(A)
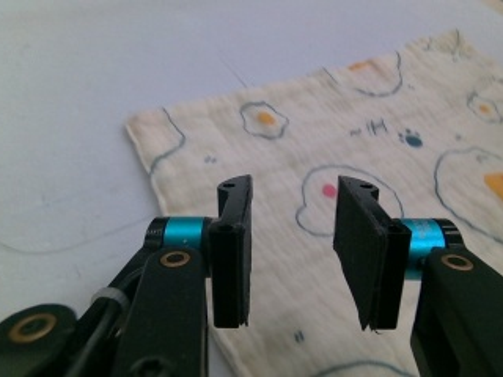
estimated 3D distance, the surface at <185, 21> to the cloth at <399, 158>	175 mm
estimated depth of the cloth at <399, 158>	198 mm
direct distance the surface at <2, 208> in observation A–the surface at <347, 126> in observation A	179 mm
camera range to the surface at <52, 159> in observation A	159 mm
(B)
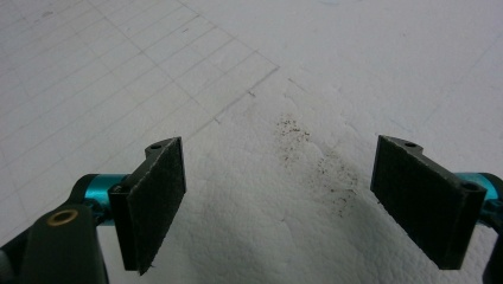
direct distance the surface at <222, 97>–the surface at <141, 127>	46 mm
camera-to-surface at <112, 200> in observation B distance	59 mm
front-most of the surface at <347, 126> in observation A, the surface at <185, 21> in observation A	the surface at <347, 126> in observation A
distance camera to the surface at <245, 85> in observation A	213 mm
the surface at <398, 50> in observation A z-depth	272 mm
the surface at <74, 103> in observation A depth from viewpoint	181 mm
